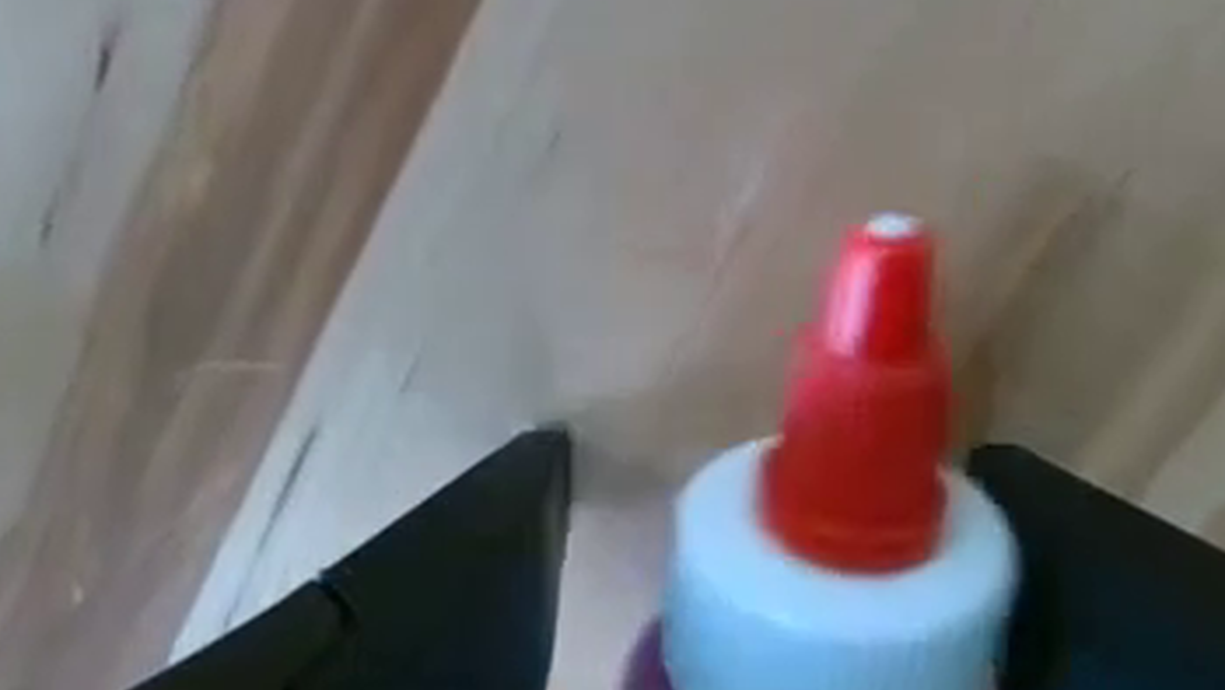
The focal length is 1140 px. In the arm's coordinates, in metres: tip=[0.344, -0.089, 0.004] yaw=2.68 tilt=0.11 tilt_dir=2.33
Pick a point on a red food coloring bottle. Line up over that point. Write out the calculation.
Red food coloring bottle: at (845, 628)
Going straight down, the gripper lands at: (784, 501)
Error right in the image ~ -0.001 m
Error up in the image ~ 0.006 m, ignoring height (the point only appears below the landing spot because of the viewpoint)
Image right, in the arm's axes = (cos(yaw), sin(yaw)) = (cos(2.68), sin(2.68)) = (-0.895, 0.445)
Image up, in the arm's axes = (-sin(yaw), cos(yaw)) = (-0.445, -0.895)
Move = error right * image right + error up * image up = -0.001 * (-0.895, 0.445) + 0.006 * (-0.445, -0.895) = (-0.002, -0.006) m
Goal = tip + move = (0.344, -0.089) + (-0.002, -0.006) = (0.342, -0.095) m
Length of the move = sqrt((-0.002)**2 + (-0.006)**2) = 0.006 m
Lined up already (within 0.02 m)? 0.006 < 0.02, so yes
